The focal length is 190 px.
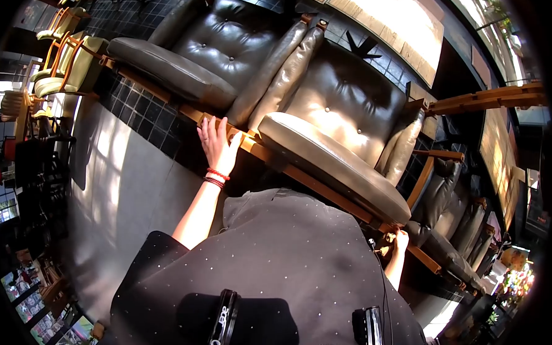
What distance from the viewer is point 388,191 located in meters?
0.490

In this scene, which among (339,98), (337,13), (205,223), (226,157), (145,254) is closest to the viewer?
(145,254)

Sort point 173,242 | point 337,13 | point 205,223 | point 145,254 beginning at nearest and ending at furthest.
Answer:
point 145,254 → point 173,242 → point 205,223 → point 337,13

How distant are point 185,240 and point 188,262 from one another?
0.586ft

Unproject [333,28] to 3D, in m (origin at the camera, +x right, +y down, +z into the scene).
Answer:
(0.502, -1.185, 1.194)

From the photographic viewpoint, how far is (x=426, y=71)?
1.974 ft

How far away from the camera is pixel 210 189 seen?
0.415 meters

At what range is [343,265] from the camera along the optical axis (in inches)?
8.14

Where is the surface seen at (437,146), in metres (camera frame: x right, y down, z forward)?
(1.596, -0.245, 1.360)

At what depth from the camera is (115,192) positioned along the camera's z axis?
1275 mm

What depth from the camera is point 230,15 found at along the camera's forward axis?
0.786 metres

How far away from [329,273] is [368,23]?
919mm

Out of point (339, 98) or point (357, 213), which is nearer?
point (357, 213)

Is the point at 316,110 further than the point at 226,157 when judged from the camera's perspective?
Yes

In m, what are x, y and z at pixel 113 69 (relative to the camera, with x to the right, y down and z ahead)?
(-0.615, -0.395, 0.446)

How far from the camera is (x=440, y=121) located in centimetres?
132.0

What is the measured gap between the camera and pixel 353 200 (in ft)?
1.691

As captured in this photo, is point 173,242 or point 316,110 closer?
point 173,242

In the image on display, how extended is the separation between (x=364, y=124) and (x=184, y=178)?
1263mm

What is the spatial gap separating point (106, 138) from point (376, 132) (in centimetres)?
210.1

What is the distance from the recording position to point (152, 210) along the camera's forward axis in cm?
134.9

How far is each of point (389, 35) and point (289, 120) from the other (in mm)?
710

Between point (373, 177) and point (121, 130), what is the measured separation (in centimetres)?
179.3
